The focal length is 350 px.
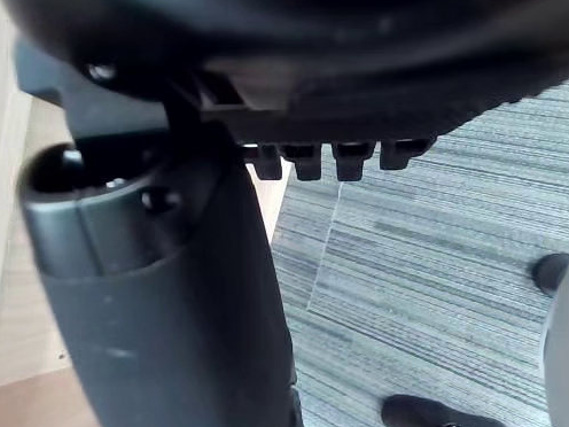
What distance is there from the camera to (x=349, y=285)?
0.615m

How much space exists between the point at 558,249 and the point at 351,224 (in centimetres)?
31.2

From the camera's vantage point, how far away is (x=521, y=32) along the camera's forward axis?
44mm

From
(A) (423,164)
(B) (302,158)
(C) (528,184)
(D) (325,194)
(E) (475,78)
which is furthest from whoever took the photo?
(D) (325,194)

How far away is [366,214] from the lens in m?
0.609

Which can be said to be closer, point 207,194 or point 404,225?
point 207,194

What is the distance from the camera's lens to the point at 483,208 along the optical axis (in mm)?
520

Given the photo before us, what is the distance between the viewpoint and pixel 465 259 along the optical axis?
0.527m

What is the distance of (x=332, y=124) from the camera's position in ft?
0.219

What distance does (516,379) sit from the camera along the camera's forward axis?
482 mm

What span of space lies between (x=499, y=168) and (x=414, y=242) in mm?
172

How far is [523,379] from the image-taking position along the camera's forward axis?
0.478 m

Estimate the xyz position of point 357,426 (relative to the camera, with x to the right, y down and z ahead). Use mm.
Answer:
(129, 376, 591)

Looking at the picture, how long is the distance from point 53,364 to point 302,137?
2.902 feet

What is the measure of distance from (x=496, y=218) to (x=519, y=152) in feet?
0.345

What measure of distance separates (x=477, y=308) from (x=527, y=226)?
143 millimetres

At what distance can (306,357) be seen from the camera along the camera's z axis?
64.5 cm

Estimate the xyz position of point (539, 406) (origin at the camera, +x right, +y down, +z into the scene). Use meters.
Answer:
(0.371, 0.281, 0.467)

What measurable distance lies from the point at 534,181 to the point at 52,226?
0.599m

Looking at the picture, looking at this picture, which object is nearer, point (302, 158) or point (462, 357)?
point (302, 158)

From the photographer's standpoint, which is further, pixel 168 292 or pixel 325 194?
pixel 325 194

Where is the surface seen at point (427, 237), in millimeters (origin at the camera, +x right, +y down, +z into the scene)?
(237, 39, 557)

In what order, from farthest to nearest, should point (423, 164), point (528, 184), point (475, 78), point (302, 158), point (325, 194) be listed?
point (325, 194) → point (423, 164) → point (528, 184) → point (302, 158) → point (475, 78)
